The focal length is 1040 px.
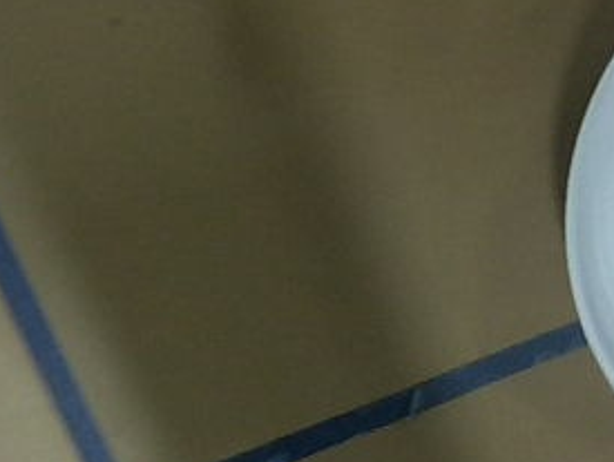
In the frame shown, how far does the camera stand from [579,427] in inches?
14.53

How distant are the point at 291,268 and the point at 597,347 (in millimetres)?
101

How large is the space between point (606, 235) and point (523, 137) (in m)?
0.042

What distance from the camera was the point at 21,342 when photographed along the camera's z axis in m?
0.340

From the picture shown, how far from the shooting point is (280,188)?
337 mm

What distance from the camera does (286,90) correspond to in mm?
330

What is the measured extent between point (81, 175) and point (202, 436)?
0.097 meters

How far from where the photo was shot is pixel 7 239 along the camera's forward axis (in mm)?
332

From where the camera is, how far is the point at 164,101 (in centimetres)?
32.7

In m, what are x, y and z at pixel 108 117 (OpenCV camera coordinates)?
(-0.062, -0.036, 0.326)

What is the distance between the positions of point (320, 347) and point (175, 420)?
54 mm

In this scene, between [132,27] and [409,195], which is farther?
[409,195]

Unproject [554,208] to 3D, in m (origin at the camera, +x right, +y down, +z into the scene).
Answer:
(0.084, -0.008, 0.349)

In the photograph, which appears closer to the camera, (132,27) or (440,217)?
(132,27)

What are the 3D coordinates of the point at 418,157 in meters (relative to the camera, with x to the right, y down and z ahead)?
(0.037, -0.024, 0.340)

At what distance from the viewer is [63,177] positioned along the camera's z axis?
32.9 centimetres

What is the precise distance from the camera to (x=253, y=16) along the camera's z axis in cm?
32.4

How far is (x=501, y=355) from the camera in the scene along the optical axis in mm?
360

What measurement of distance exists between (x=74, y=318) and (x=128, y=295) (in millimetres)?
19
